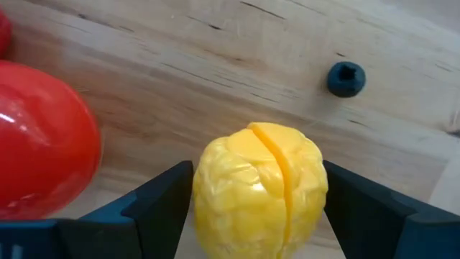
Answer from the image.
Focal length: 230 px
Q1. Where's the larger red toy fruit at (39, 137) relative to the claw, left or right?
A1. left

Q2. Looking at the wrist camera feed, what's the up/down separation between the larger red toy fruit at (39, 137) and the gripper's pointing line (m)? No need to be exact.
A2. 0.03m up

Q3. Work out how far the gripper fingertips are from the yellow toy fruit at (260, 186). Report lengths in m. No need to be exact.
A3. 0.03m

